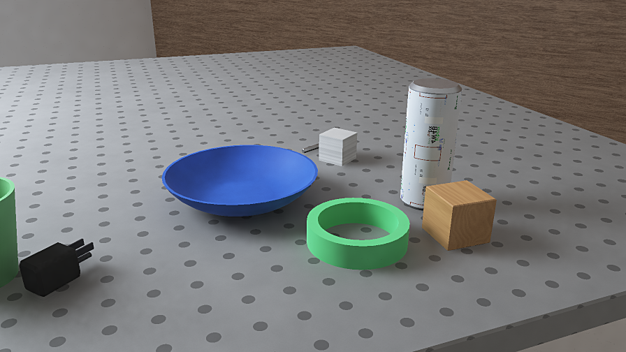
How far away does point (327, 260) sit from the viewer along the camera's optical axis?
1.544 ft

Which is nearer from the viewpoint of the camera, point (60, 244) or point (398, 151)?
point (60, 244)

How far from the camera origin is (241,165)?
64.4 cm

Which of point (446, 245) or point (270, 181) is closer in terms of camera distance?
point (446, 245)

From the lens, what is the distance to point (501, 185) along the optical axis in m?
0.631

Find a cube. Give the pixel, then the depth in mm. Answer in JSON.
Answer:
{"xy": [337, 146], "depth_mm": 678}

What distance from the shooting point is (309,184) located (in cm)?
54.7

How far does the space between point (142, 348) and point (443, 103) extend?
13.63 inches

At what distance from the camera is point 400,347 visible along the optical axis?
14.66 inches

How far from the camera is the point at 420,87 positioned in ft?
1.714

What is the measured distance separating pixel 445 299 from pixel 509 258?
0.318 ft

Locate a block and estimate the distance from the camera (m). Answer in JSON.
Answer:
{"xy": [458, 214], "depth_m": 0.479}

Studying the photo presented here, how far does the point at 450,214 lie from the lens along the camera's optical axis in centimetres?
47.8

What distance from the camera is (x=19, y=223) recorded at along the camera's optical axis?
1.764 feet

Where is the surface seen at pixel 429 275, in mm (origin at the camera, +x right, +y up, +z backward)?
(100, -86, -455)

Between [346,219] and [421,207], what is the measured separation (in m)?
0.086

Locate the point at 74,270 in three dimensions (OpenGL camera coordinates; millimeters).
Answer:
(-199, -79, -440)

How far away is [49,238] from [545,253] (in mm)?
470

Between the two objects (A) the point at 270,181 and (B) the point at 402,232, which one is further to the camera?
(A) the point at 270,181

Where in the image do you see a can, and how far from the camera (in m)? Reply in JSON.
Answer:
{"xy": [429, 137], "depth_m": 0.532}
